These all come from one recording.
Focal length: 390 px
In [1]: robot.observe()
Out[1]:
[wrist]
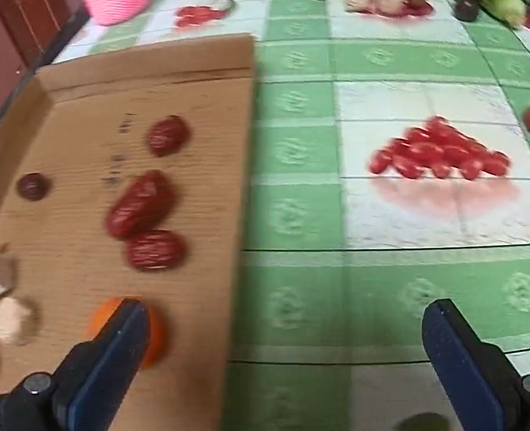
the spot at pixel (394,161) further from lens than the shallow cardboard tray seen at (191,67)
no

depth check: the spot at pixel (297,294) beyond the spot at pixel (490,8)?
no

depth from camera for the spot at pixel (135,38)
approximately 35.6 cm

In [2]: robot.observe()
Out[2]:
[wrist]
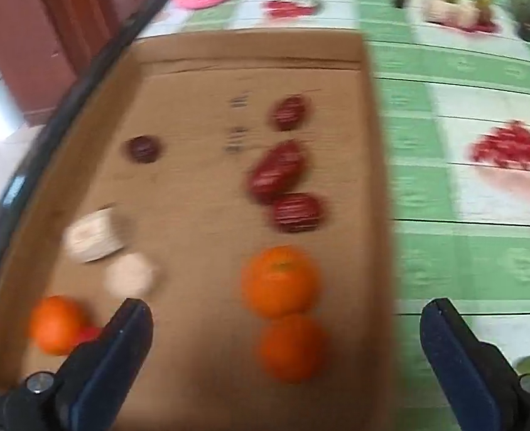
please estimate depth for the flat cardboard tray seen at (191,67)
approximately 31.8 cm

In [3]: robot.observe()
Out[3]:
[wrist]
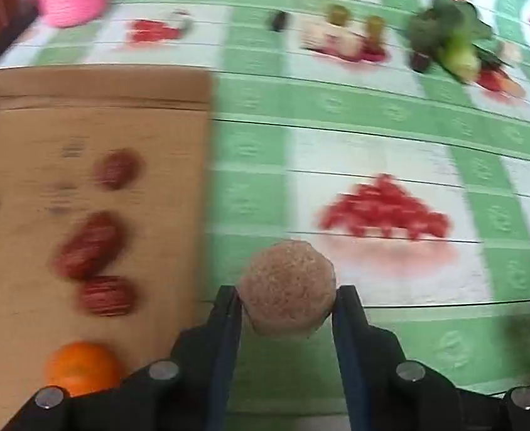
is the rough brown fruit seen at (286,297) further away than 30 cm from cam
no

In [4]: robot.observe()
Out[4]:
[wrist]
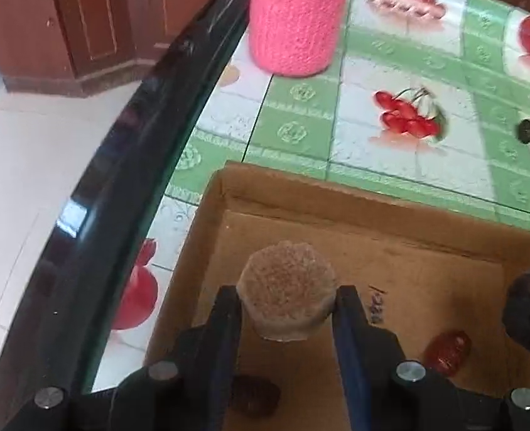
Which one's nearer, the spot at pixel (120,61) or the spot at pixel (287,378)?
the spot at pixel (287,378)

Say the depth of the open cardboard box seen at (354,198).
approximately 20.5 cm

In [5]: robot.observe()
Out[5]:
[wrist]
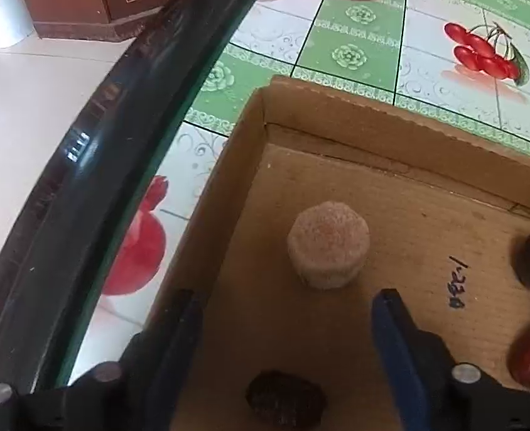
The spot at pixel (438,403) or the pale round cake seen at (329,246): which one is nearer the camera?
the spot at pixel (438,403)

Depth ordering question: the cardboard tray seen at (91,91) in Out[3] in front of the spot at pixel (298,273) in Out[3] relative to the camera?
no

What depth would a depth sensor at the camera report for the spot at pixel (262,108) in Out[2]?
approximately 28.1 cm

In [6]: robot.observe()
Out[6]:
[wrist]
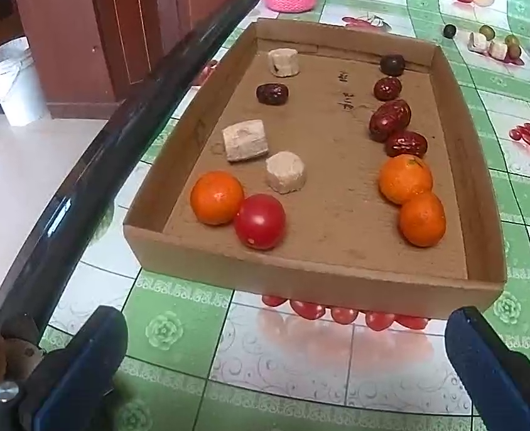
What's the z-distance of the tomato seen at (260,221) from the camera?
approximately 21.1 cm

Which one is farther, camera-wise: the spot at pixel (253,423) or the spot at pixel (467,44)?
the spot at pixel (467,44)

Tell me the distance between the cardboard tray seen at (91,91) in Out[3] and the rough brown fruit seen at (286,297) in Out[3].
approximately 23.6 cm

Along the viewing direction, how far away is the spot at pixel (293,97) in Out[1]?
approximately 26.5 cm

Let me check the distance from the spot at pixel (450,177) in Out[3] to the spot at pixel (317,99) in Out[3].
approximately 12.5 cm

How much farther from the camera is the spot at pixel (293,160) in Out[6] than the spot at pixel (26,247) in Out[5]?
9.5 cm

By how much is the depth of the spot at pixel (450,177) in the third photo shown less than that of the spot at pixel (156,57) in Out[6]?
121.2 cm

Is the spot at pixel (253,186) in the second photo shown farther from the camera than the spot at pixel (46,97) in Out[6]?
no

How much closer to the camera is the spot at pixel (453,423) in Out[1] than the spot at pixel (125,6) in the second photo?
109.3 cm

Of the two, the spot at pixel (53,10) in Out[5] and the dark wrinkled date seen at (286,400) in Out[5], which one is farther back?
the spot at pixel (53,10) in Out[5]

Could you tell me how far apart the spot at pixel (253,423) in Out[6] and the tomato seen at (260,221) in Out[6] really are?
approximately 10.6 cm

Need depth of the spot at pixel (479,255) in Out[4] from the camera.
approximately 22.1 cm

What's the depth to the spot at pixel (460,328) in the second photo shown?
approximately 9.0 cm

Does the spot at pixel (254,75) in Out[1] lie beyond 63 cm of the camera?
no

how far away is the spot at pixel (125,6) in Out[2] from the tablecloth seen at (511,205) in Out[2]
approximately 145.2 cm

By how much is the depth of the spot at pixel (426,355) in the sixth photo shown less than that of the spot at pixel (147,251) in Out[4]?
3.4 cm

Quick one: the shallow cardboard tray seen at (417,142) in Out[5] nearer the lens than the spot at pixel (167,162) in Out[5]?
yes

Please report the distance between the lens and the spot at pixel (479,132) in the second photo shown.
approximately 24.9 cm

